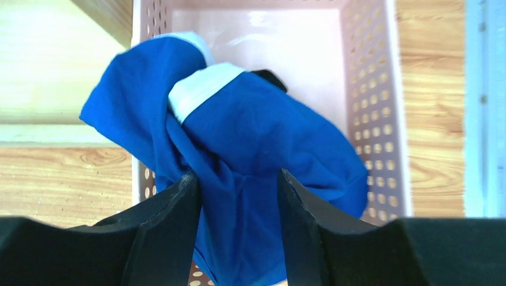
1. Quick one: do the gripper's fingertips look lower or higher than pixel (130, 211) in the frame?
The gripper's fingertips are higher in the frame.
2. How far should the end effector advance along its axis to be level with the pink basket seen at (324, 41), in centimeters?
Estimated 19.3 cm.
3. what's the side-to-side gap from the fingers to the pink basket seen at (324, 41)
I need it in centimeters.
Best guess: 8.9 cm to the right.
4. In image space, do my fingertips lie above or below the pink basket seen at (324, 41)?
The fingertips appear below the pink basket seen at (324, 41) in the picture.
